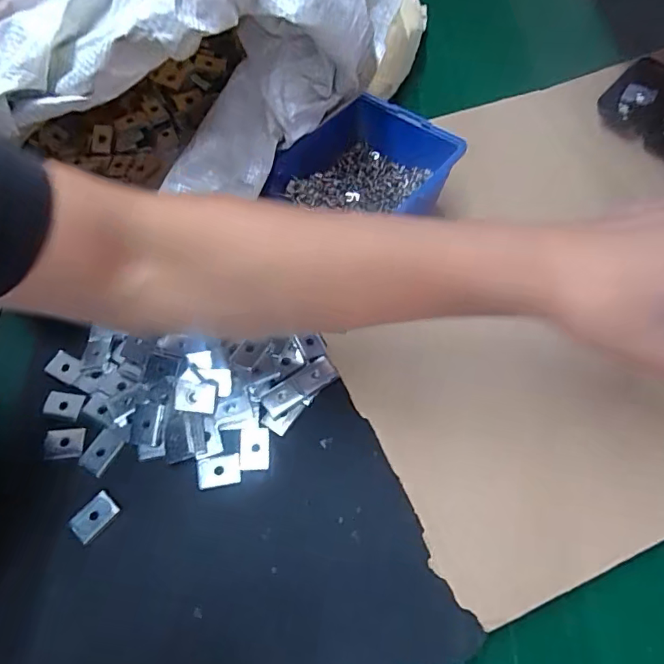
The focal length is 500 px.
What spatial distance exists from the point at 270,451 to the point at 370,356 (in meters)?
0.10

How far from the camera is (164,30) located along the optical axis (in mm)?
255

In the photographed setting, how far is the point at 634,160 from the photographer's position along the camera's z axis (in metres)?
0.48

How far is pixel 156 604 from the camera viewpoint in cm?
30.0

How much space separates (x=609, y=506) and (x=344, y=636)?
7.07 inches

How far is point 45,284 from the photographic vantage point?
0.824ft

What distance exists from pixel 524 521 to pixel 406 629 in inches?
3.78

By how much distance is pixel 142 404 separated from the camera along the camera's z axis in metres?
0.35

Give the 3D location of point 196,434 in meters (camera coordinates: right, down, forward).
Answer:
(-0.093, 0.070, 0.340)

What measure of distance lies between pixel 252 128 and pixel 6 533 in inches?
12.62

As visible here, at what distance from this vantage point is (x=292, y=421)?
347mm

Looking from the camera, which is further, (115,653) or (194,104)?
(194,104)

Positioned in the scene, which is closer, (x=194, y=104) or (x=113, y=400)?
(x=113, y=400)

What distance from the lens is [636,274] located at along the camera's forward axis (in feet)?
0.77

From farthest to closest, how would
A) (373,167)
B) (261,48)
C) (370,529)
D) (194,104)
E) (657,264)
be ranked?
(194,104), (373,167), (261,48), (370,529), (657,264)

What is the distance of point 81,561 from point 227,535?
0.09 meters

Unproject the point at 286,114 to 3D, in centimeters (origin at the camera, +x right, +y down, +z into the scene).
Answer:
(-3.3, -15.5, 35.4)

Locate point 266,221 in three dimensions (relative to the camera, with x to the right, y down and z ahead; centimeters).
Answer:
(-3.4, -5.8, 26.0)

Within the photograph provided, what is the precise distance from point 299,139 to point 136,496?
0.28 metres

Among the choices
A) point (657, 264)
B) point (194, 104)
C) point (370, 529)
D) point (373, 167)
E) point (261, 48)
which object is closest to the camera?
point (657, 264)

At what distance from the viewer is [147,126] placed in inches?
19.21

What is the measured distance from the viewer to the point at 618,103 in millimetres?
491
